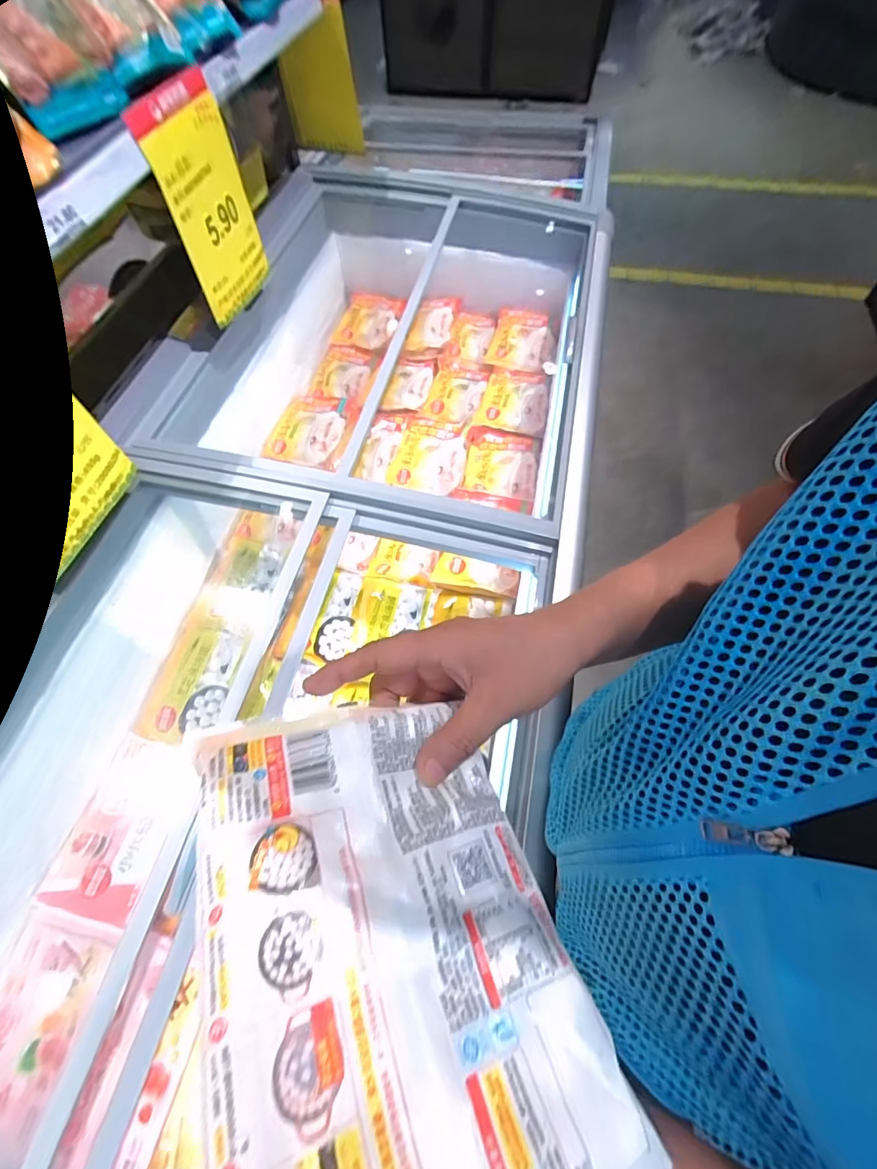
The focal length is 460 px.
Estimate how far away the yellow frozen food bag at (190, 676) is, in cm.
86.3
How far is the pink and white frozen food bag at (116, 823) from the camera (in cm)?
76.2
